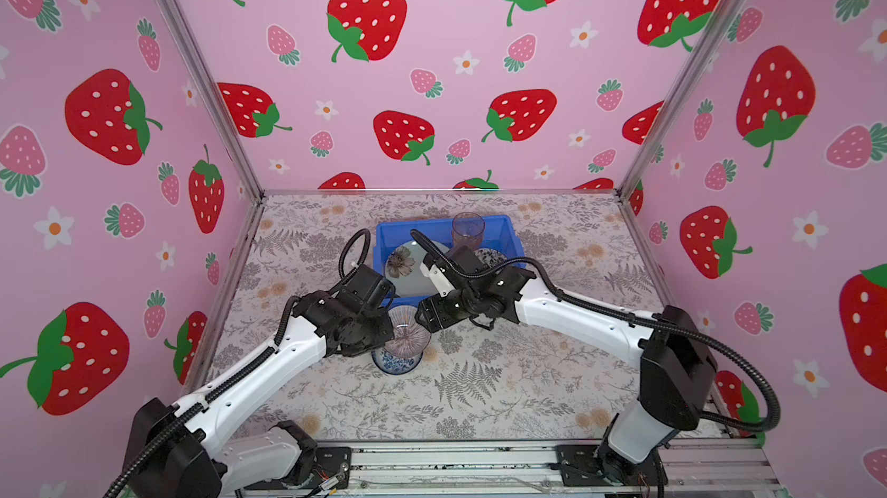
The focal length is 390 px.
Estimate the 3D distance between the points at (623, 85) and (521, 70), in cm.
28.1
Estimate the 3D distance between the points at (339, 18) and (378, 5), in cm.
9.4
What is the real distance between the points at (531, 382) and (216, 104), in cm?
103.0
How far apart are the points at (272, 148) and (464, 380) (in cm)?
84.2
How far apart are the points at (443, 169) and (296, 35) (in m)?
0.54
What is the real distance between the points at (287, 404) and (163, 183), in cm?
54.7
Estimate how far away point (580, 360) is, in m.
0.90
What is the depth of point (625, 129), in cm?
110.2
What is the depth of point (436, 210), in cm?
120.5
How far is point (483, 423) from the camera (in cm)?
81.4
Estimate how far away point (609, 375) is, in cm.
87.3
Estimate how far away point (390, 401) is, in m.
0.84
